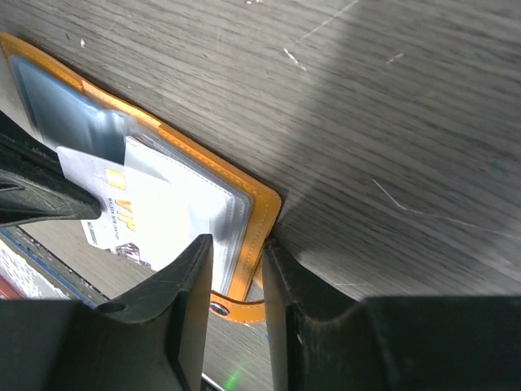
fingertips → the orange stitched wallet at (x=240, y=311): 6 cm
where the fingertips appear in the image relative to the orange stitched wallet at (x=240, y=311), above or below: above
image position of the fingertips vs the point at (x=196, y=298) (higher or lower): higher
